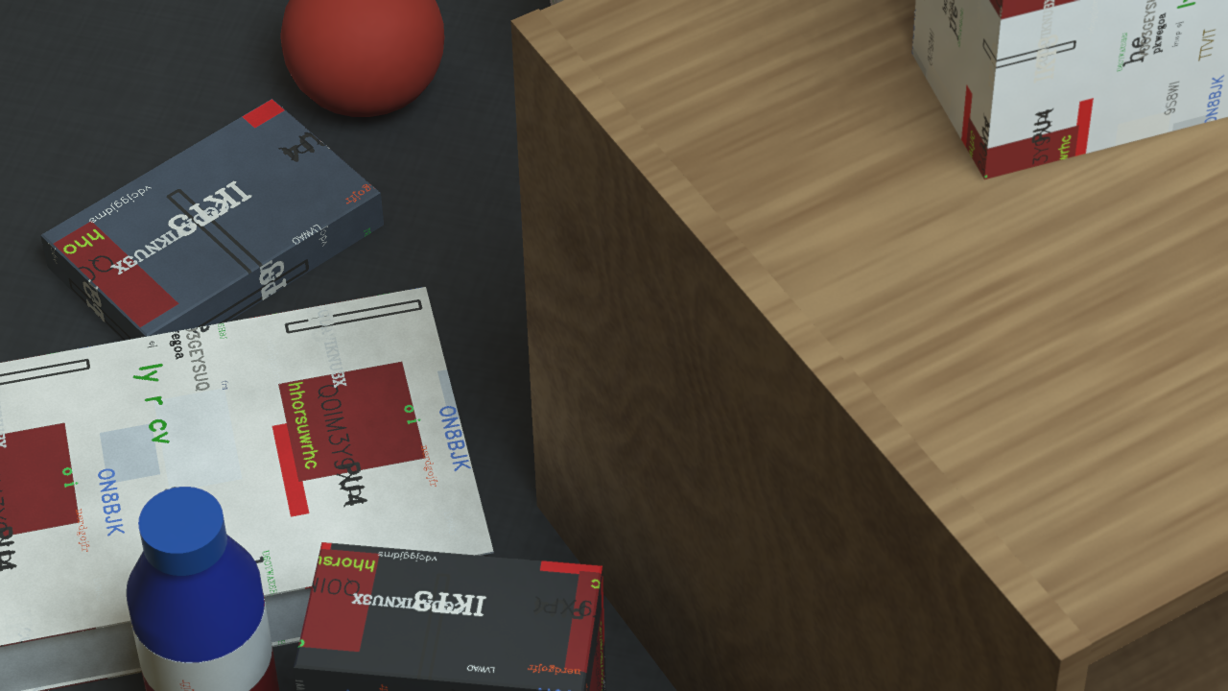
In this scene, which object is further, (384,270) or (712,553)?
(384,270)

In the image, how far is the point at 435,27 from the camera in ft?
4.66

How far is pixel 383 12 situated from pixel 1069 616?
1.873 ft

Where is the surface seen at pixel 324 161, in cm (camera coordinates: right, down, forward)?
(-12.6, -8.0, 140.0)

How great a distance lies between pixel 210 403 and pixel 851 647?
13.58 inches

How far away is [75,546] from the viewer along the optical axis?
4.096ft

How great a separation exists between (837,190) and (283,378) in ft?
1.11

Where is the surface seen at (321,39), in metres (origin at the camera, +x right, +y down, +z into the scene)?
(-0.128, -0.133, 1.402)

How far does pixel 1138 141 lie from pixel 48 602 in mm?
457

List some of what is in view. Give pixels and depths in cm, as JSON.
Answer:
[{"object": "box", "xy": [214, 227], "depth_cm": 137.5}]

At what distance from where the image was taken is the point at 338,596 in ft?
3.79

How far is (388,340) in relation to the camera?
131.6 cm

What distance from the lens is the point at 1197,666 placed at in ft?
4.04

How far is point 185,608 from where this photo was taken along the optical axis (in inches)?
45.00

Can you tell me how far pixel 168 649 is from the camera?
1.15 m

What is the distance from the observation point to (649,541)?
1.20m

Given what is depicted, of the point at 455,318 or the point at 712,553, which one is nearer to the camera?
the point at 712,553

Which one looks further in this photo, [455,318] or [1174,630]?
[455,318]
